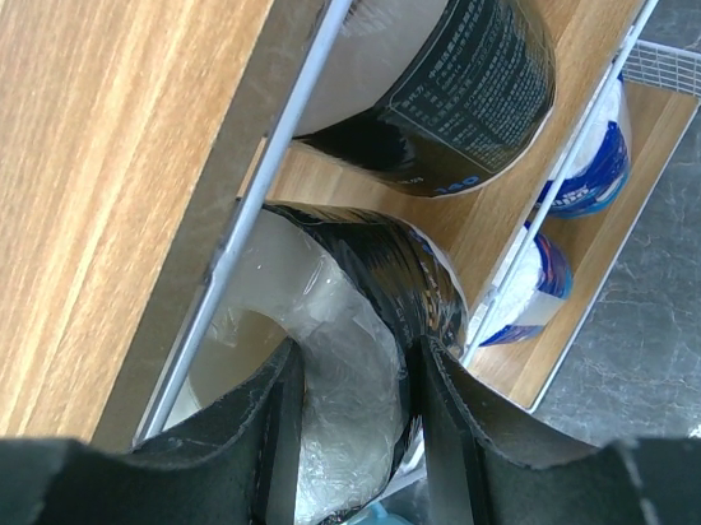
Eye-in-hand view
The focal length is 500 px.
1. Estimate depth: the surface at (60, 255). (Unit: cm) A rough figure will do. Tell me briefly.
Looks like 10 cm.
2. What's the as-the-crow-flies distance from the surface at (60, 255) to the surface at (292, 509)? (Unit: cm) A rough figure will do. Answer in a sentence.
The distance is about 7 cm.
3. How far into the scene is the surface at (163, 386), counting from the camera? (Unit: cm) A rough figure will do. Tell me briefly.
Around 9 cm.
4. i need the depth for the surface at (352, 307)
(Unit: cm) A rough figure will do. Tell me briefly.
Roughly 12 cm.
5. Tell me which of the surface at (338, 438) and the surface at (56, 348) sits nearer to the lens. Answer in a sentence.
The surface at (56, 348) is in front.
